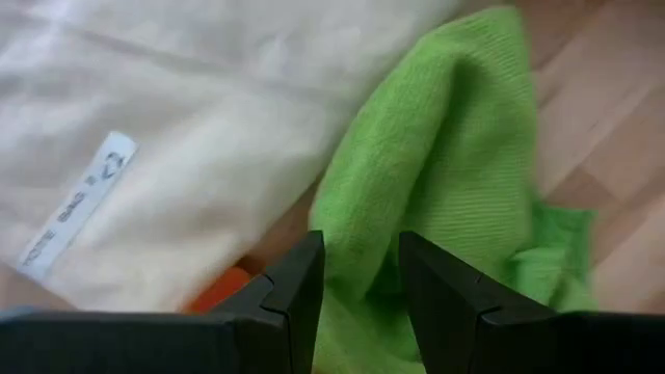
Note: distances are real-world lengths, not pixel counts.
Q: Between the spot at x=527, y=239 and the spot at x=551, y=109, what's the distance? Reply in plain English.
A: I'd say 7.0 centimetres.
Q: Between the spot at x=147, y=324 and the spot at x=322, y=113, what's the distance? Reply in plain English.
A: I'd say 12.0 centimetres.
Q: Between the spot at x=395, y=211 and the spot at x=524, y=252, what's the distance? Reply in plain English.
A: I'd say 6.8 centimetres.
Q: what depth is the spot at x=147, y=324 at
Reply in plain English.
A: 3.4 centimetres from the camera.
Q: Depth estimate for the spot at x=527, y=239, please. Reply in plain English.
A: Close to 14.6 centimetres.
